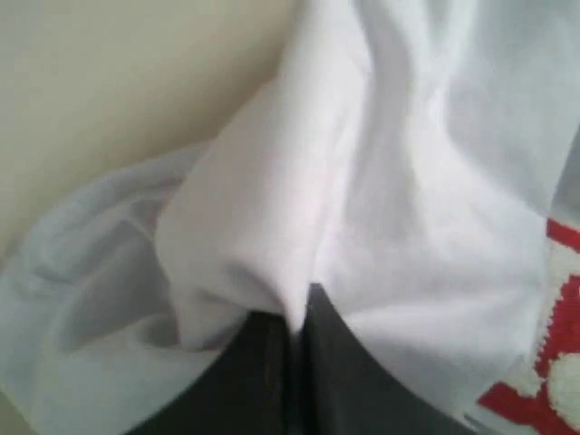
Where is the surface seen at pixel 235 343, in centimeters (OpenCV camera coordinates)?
(-1.0, 2.8, 8.6)

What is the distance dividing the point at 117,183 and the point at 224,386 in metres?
0.164

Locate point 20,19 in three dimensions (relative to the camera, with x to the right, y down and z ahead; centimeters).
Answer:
(-12.3, -8.2, 20.7)

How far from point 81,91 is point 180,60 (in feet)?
0.160

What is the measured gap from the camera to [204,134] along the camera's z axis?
0.219 metres

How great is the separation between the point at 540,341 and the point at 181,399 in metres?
0.174

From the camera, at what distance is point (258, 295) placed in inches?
4.21

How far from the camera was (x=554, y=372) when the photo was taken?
187mm

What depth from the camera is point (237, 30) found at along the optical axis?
0.216 m

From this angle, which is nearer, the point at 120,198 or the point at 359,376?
the point at 359,376

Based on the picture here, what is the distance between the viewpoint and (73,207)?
213 mm

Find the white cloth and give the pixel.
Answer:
[271,227]

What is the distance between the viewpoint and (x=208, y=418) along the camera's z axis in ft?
0.203

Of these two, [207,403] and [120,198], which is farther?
[120,198]

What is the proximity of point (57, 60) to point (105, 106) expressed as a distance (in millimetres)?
29

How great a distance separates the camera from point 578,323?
19.1 centimetres

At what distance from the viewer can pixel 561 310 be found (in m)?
0.191
